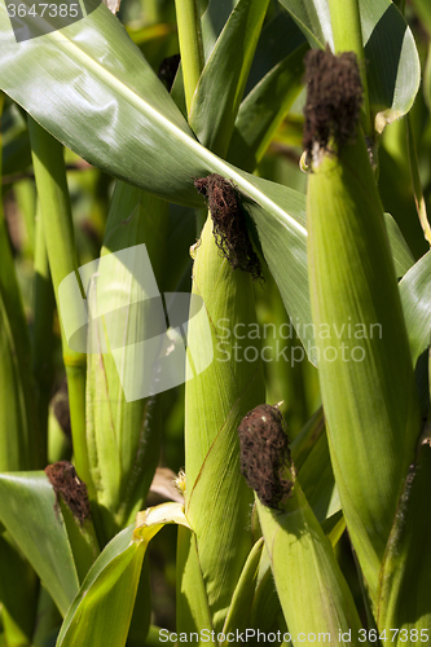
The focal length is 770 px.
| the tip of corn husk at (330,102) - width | 1 in |
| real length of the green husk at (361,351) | 9 in |
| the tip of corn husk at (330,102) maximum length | 2 in |
